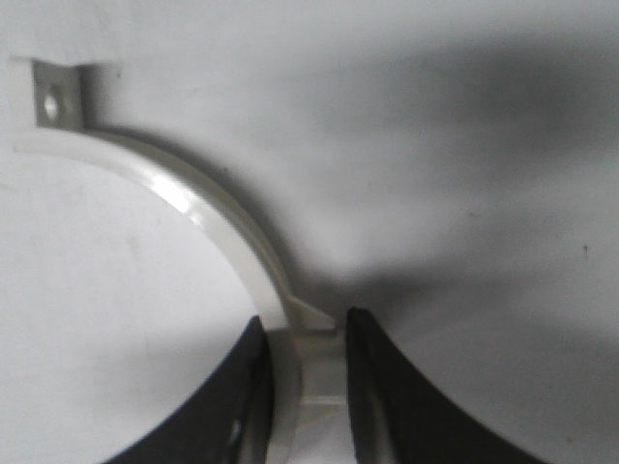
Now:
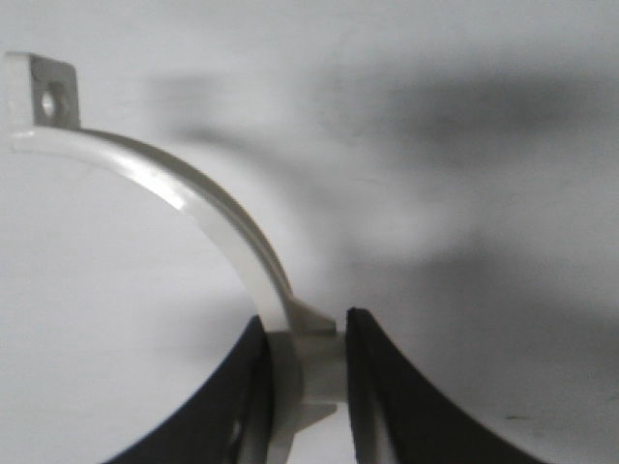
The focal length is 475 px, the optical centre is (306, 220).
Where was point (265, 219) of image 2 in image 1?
out of view
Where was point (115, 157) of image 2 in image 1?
moved
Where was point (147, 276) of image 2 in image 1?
out of view
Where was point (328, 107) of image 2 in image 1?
out of view
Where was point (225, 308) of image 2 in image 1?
out of view
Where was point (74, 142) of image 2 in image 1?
moved
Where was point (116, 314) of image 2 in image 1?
out of view
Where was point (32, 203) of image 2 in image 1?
out of view
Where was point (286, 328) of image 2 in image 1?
moved
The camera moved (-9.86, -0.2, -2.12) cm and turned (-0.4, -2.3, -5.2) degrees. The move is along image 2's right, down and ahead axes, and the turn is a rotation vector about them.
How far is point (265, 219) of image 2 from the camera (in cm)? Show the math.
In image 1: out of view, so can't triangulate
Estimated depth ≈ 16.1 cm
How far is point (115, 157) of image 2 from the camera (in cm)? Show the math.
In image 1: it moved, so can't triangulate
Estimated depth ≈ 10.3 cm
